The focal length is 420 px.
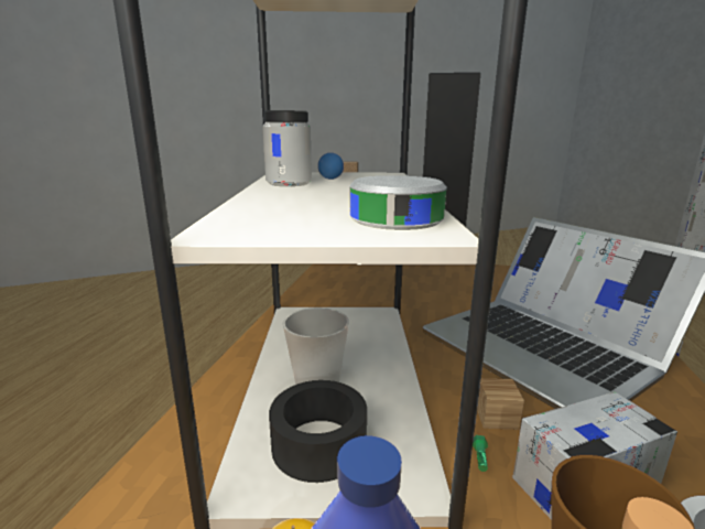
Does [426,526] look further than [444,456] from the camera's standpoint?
No

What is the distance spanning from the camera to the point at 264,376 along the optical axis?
593 mm

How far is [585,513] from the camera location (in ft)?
1.156

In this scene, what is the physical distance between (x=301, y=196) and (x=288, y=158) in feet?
0.277

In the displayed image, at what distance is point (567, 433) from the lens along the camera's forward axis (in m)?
0.397

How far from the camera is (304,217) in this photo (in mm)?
389

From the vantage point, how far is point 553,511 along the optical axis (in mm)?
316

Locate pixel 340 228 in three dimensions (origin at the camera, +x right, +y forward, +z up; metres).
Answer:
(-0.010, 0.350, 0.030)

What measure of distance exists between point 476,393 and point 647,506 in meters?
0.125

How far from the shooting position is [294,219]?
380 mm

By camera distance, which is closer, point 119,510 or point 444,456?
point 119,510

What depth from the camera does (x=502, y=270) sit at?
105.9cm

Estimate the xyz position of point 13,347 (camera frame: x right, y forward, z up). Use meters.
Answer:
(-1.635, 2.027, -0.402)

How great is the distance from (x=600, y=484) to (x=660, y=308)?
0.414m

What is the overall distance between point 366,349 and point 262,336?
18.9 centimetres

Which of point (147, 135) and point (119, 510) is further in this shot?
point (119, 510)

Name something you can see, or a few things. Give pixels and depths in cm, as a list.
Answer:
- ball (331, 165): 61.5 cm
- cup (316, 349): 52.2 cm
- laptop (585, 313): 71.7 cm

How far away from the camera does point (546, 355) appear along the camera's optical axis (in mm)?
651
